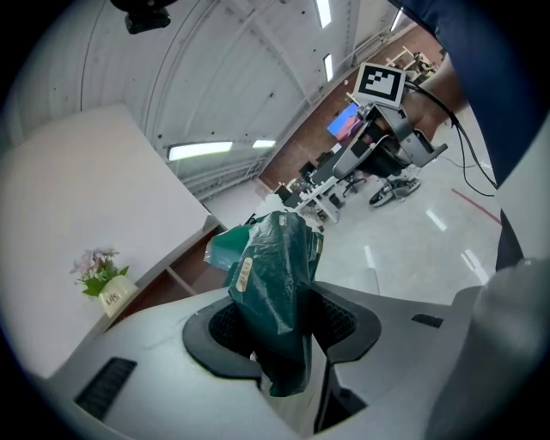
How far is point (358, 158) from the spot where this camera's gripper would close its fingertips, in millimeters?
198

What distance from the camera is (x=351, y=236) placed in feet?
5.929

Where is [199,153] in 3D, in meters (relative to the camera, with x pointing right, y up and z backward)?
(-1.142, 0.979, -1.616)

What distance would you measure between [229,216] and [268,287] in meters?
4.210

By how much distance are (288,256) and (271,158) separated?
5368 mm

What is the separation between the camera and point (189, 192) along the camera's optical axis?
24.63 inches

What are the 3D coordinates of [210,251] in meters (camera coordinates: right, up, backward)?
(-0.070, -0.033, -0.124)

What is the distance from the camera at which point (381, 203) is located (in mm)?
1631

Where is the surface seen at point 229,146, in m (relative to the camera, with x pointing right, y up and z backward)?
(-0.866, 1.335, -2.093)

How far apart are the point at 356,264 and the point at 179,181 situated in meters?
1.825

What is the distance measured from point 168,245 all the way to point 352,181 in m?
3.553

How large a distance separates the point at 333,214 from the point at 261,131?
10.173 ft

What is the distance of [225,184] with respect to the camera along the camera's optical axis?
159.66 inches

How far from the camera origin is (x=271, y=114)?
9.854ft

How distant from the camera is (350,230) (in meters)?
1.948

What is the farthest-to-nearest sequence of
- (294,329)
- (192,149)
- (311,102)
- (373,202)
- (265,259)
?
(311,102), (373,202), (192,149), (265,259), (294,329)

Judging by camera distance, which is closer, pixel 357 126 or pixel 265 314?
pixel 265 314

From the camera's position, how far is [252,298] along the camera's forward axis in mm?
76

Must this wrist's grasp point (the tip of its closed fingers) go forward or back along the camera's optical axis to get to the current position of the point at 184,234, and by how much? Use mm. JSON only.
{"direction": "forward", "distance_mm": 393}

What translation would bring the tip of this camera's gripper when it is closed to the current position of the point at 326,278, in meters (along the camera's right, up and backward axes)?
(0.643, -0.727, -1.455)

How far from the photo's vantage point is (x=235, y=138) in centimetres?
273.8

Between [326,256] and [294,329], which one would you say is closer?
[294,329]

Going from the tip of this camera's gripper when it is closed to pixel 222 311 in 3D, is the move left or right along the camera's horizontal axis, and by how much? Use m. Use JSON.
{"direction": "left", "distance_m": 0.042}

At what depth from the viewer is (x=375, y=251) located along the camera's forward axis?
1253mm

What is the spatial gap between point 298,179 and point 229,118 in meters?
1.869

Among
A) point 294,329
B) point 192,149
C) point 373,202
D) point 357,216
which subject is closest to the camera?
point 294,329

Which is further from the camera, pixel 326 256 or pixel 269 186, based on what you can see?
pixel 269 186
